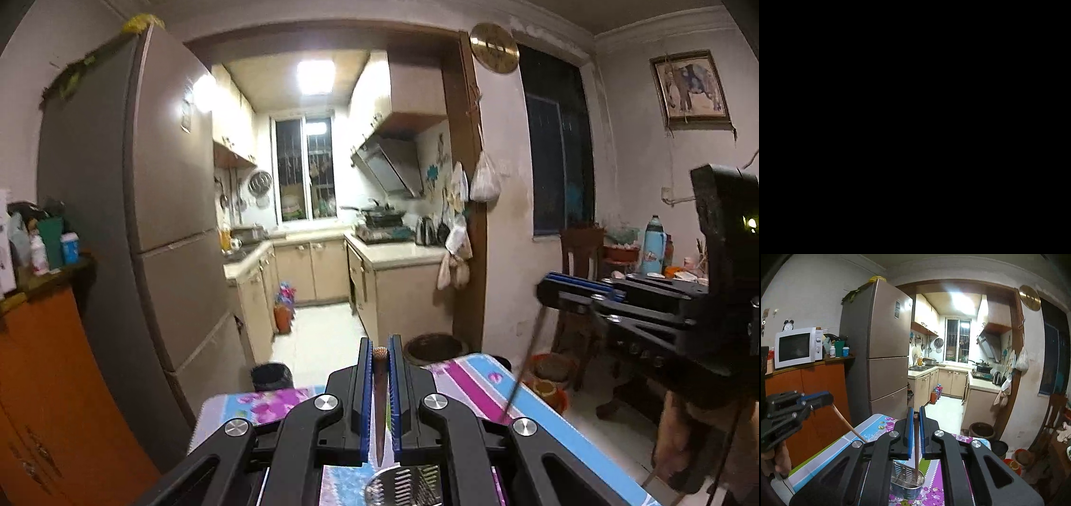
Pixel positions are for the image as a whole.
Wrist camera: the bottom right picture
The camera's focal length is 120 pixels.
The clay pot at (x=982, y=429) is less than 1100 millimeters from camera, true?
No

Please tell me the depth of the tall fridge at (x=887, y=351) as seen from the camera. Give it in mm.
988 millimeters

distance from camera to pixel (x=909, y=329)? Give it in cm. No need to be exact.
123 centimeters

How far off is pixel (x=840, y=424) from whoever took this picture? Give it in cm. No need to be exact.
90 centimeters

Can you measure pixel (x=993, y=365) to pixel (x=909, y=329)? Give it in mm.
1815 millimeters

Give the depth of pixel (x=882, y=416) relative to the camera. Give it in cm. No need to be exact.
77 centimeters

